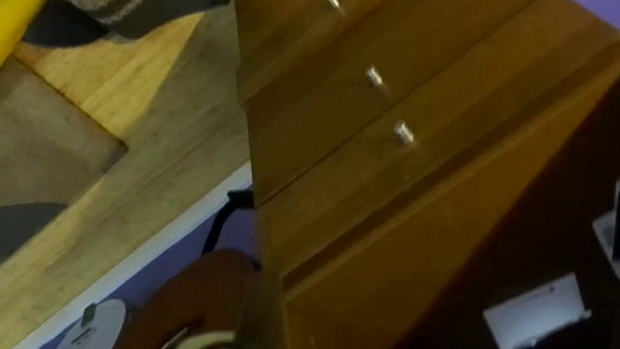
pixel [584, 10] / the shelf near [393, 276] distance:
0.275 meters
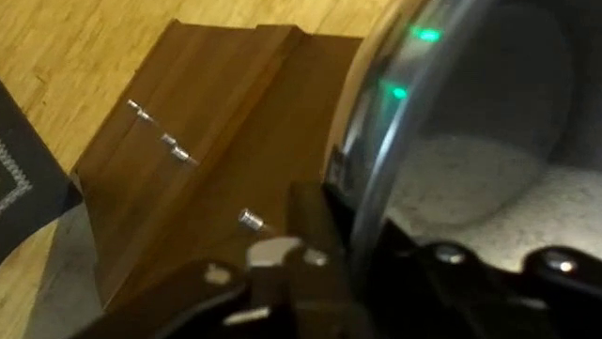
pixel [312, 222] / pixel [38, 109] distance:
1.353 meters
